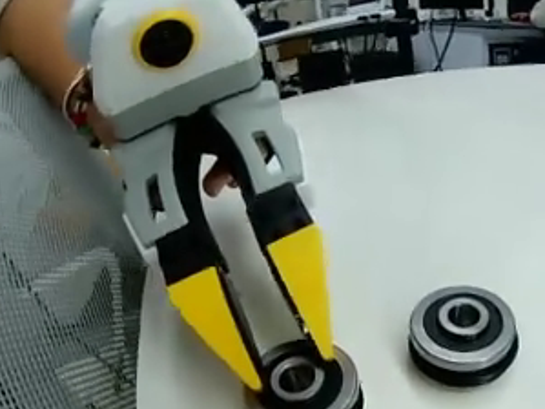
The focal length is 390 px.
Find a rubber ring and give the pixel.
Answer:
(421, 335)

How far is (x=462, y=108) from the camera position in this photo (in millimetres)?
412

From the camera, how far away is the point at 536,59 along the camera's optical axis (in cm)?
164.8

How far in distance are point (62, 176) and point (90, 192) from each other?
0.092 feet

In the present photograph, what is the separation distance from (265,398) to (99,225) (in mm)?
196

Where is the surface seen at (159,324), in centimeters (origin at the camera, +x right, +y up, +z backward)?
(-6.4, -6.3, -20.0)

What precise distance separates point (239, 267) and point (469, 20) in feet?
8.103

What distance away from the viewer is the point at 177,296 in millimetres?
138

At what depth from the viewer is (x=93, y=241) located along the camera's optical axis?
9.81 inches

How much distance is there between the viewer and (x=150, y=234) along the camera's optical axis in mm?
152

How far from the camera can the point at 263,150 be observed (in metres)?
0.164

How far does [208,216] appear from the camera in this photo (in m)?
0.298

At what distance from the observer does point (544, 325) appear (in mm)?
130

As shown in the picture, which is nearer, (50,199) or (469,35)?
(50,199)

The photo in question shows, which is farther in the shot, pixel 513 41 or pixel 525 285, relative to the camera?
pixel 513 41

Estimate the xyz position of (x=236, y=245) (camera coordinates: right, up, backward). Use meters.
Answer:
(-0.024, -0.026, -0.250)

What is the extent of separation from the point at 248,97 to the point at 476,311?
132 mm
